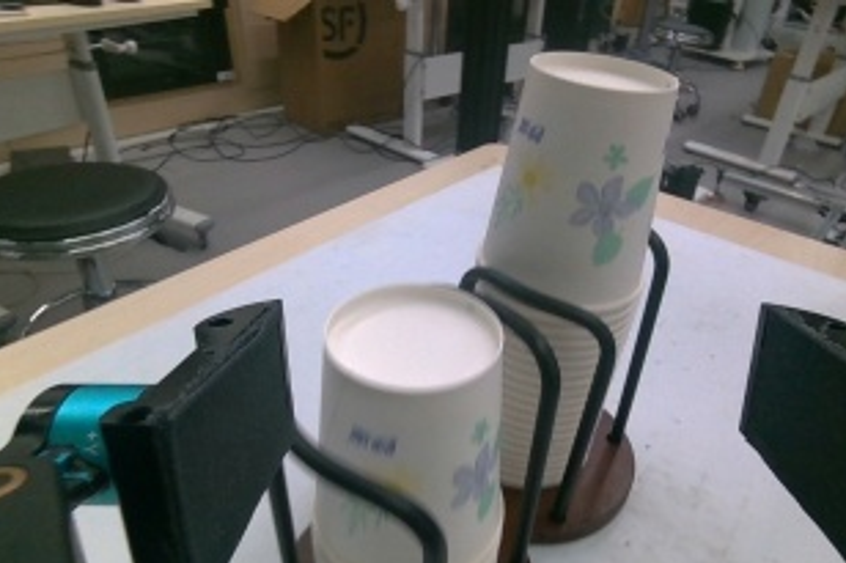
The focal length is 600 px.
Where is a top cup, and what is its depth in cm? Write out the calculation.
Position in the image: (572, 215)
Edges: (552, 295), (613, 58)
Size in the image = √((613 − 552)² + (295 − 58)²) = 245 px
Actual size ≈ 8.9 cm
Depth = focal length × actual size / size in the image = 600 × 8.9 / 245 = 21.8 cm
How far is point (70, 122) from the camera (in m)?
1.67
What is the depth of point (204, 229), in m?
1.73
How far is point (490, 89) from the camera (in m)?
1.43
